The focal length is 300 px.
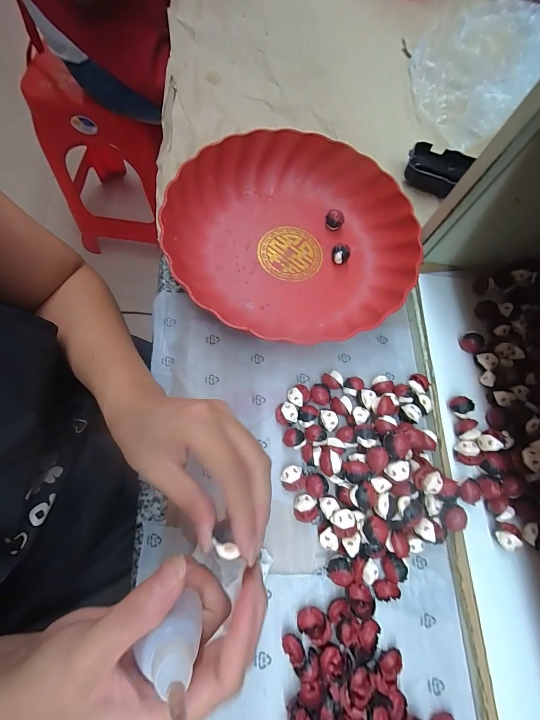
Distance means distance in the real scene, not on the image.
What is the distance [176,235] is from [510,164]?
27.4 cm

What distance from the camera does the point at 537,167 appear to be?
215 mm

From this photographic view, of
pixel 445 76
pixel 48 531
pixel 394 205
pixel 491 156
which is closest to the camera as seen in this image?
pixel 491 156

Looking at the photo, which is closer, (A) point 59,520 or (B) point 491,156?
(B) point 491,156

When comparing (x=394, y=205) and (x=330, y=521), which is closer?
(x=330, y=521)

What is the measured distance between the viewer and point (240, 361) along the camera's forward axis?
0.286 metres

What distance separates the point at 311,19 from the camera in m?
0.518

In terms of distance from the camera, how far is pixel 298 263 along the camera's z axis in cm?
32.8

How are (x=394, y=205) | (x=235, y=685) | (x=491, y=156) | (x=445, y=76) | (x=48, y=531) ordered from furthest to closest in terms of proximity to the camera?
1. (x=445, y=76)
2. (x=394, y=205)
3. (x=48, y=531)
4. (x=491, y=156)
5. (x=235, y=685)

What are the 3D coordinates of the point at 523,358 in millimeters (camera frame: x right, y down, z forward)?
(235, -2, 280)

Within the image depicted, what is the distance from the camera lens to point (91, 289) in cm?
29.6

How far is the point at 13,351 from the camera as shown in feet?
0.632

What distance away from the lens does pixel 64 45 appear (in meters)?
0.559

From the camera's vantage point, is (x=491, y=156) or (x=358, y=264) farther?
(x=358, y=264)

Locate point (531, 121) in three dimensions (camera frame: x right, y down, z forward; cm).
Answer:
(16.1, -14.7, 18.6)

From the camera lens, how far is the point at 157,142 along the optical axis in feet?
2.368

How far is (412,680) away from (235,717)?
0.421 feet

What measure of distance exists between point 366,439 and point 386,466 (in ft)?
0.081

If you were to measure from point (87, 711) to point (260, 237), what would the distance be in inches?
14.03

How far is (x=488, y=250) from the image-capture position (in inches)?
11.49

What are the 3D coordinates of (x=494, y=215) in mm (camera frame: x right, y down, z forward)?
(191, -123, 257)

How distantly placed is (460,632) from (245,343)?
28.7 centimetres

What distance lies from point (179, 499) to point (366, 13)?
70.3 cm
